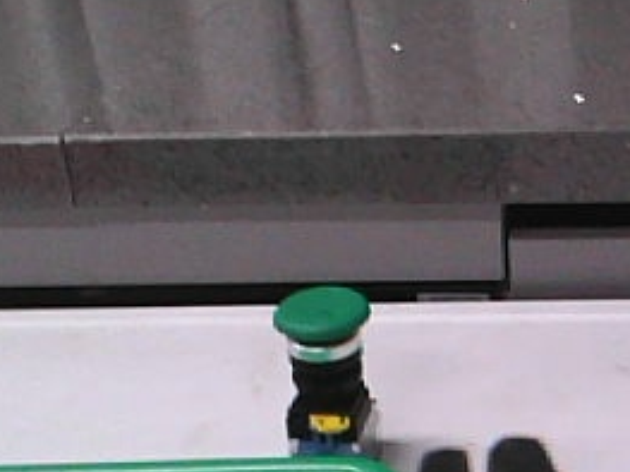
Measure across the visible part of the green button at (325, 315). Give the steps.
Physical span ≈ 3.6 cm
Edge pixels: (274, 315), (367, 315)
Span in pixels = 367 − 274 = 93 px
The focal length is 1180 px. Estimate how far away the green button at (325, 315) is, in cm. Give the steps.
Distance from the camera = focal length × physical span / span in pixels = 1180 × 3.6 / 93 = 45.7 cm
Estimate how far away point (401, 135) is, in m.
0.588
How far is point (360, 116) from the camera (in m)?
0.616
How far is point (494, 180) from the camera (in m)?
0.593
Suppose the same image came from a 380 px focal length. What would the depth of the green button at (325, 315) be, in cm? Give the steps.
Distance from the camera = focal length × physical span / span in pixels = 380 × 3.6 / 93 = 14.7 cm
